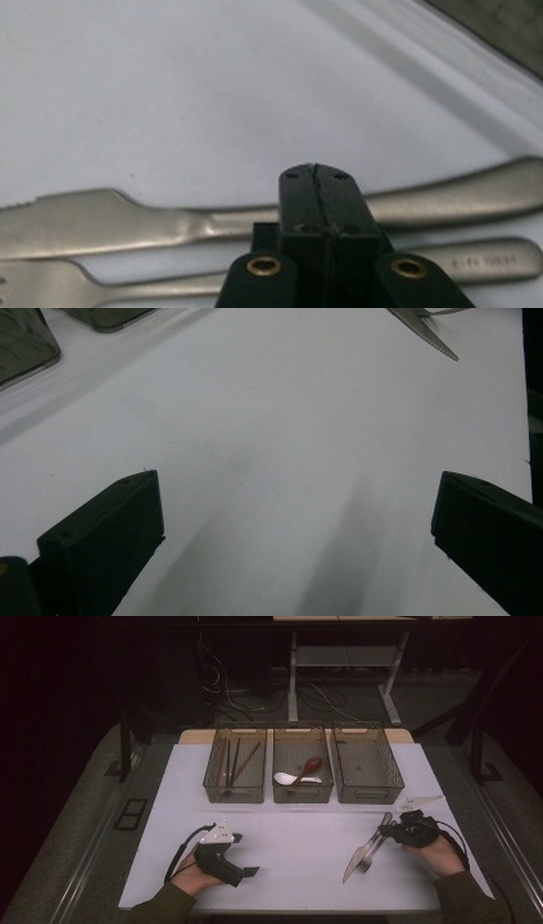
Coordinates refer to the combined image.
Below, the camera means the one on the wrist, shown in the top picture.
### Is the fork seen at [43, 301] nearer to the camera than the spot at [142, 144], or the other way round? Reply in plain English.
For the spot at [142, 144] versus the fork seen at [43, 301], closer to the camera is the fork seen at [43, 301].

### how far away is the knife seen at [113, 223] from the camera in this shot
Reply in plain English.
The knife seen at [113, 223] sits 130 millimeters from the camera.

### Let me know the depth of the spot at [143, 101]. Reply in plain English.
From the viewpoint of this photo, the spot at [143, 101] is 148 millimeters away.

